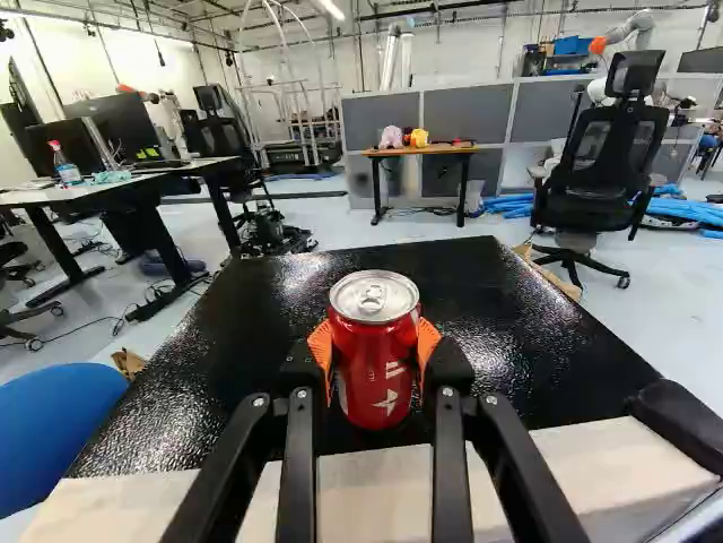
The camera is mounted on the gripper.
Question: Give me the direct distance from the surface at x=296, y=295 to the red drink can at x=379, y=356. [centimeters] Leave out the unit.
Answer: 23

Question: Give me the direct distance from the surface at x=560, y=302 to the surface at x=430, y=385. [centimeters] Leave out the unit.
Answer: 26

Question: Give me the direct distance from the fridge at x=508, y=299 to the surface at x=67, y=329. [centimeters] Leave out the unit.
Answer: 256

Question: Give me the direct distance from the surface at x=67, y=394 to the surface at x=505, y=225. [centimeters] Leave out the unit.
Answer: 292

